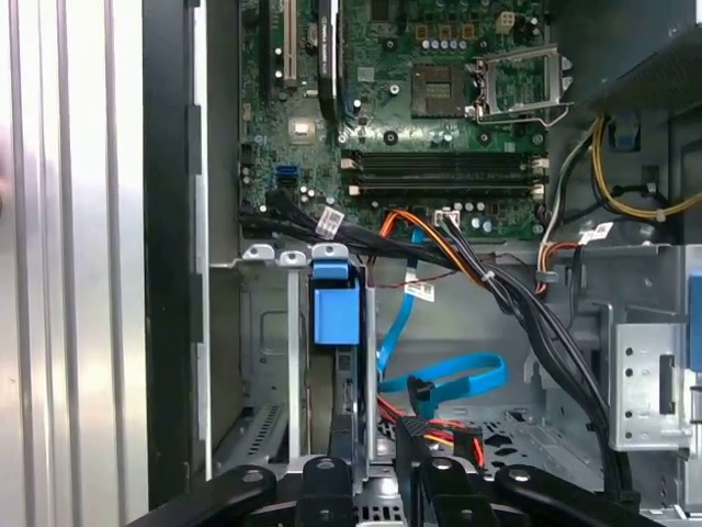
Work out how much farther the spot at pixel column 242, row 306 lies from the camera than the spot at pixel column 629, row 293 does.
118 mm
How far away from the viewer does the spot at pixel column 60, row 362 sit?
369 mm
How much is the distance from the spot at pixel column 667, row 451 to the spot at pixel column 60, row 362?
435 mm
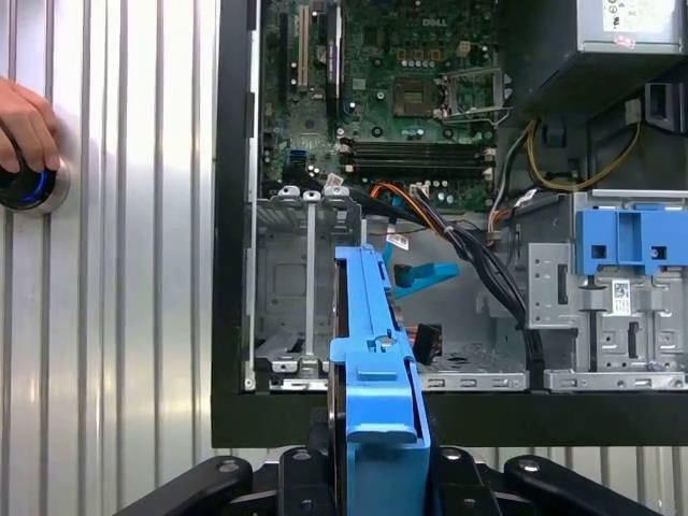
Work out how much farther the spot at pixel column 579, row 442 lies from the camera than the spot at pixel column 353, row 462 does.
176 mm
How far away from the viewer does the spot at pixel column 569, row 354 sit?
307 mm
How much is the distance from the spot at pixel column 579, row 442 to the spot at pixel column 569, row 354?
59 mm
